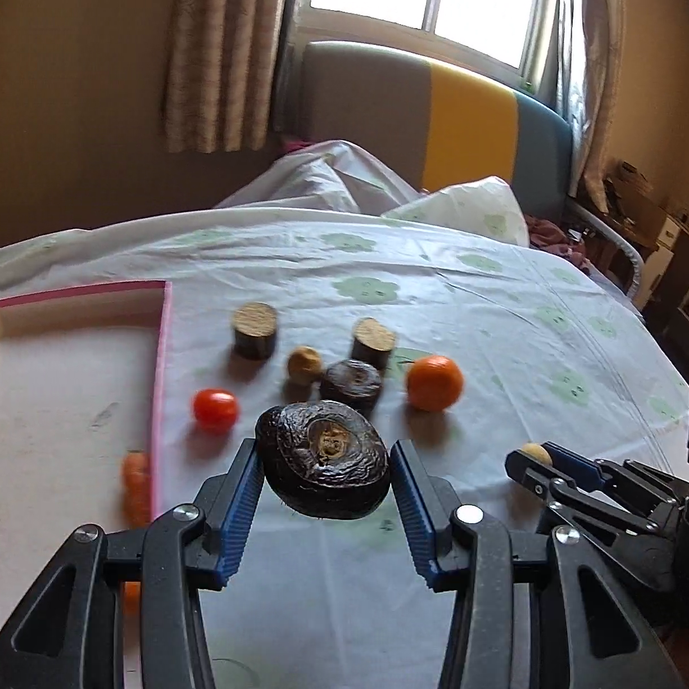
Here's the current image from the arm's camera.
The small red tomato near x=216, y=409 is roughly 3cm across.
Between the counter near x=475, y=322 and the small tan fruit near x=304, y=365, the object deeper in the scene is the counter.
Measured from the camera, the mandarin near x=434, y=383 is 22cm away.
